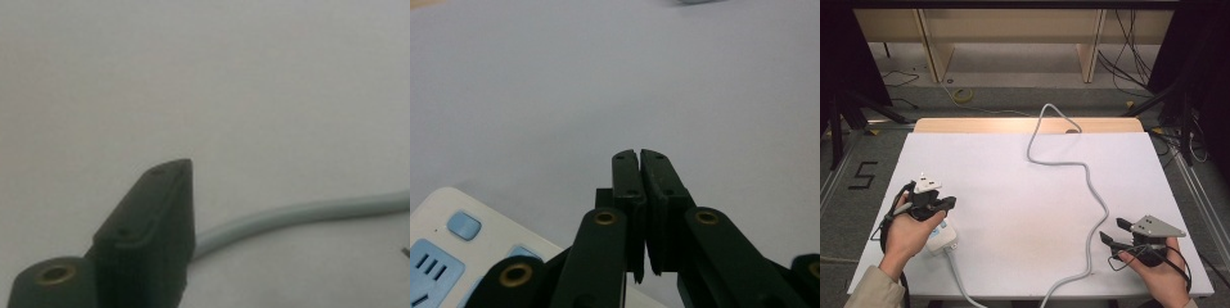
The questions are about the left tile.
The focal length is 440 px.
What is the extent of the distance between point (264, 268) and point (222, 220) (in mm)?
26

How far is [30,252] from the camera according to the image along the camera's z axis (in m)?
0.170

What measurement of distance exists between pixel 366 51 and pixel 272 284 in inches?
5.79

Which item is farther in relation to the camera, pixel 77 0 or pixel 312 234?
pixel 77 0

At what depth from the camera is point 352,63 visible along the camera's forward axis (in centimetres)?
22.7

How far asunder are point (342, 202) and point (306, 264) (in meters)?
0.030

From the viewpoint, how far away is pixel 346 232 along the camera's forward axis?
162 mm

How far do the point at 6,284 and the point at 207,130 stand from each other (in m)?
0.099

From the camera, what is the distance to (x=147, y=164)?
0.193 meters

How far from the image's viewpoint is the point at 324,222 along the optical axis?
0.542 feet

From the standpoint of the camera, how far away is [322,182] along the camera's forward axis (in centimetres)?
17.8

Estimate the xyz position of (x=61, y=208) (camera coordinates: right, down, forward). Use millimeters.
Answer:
(-56, 22, 182)

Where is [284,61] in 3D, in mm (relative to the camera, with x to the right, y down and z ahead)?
(43, -50, 232)

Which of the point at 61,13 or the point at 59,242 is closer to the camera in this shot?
the point at 59,242

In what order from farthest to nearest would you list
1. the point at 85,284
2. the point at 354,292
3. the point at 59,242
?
the point at 59,242
the point at 354,292
the point at 85,284

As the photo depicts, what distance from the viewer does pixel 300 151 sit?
19.0 centimetres

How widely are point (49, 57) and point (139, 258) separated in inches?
8.06

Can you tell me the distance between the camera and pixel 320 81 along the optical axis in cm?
21.9

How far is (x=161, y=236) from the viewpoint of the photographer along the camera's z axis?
76 millimetres

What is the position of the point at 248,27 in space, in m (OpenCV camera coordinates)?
(0.026, -0.074, 0.255)

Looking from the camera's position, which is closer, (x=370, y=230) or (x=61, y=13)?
(x=370, y=230)

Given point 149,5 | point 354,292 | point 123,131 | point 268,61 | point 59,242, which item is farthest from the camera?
point 149,5

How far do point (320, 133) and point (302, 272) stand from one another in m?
0.070
